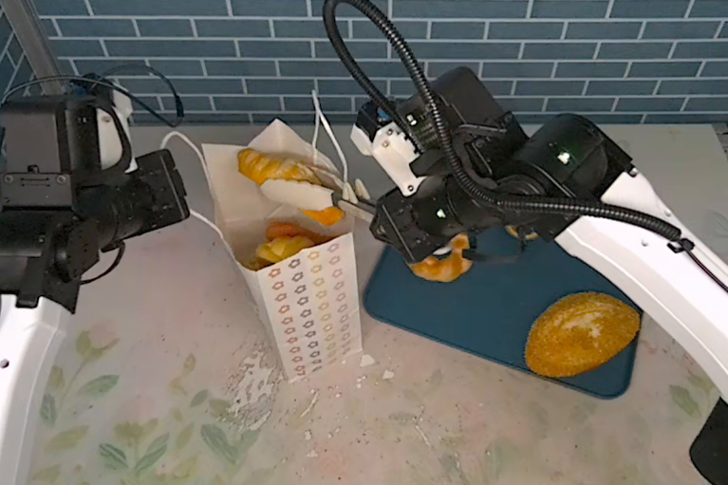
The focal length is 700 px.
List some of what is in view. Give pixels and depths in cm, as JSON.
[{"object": "large sesame bread loaf", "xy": [576, 333], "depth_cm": 92.1}]
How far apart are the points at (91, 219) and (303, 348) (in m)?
0.423
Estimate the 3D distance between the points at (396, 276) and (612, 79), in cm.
52.4
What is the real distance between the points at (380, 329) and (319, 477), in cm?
21.8
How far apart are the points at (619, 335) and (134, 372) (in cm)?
65.8
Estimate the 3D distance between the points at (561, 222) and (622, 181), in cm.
5.3
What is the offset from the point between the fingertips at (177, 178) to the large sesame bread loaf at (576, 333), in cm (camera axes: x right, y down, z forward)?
46.8, 20.1, 19.9
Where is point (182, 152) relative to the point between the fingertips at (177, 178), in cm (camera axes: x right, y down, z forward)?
-0.5, -2.9, 3.7
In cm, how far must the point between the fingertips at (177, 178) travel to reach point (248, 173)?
10.5
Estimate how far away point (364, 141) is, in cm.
65.4
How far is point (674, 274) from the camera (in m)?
0.471
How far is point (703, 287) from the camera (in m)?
0.469
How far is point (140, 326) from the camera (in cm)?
99.4
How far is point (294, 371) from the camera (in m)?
0.914
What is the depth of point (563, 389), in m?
0.930
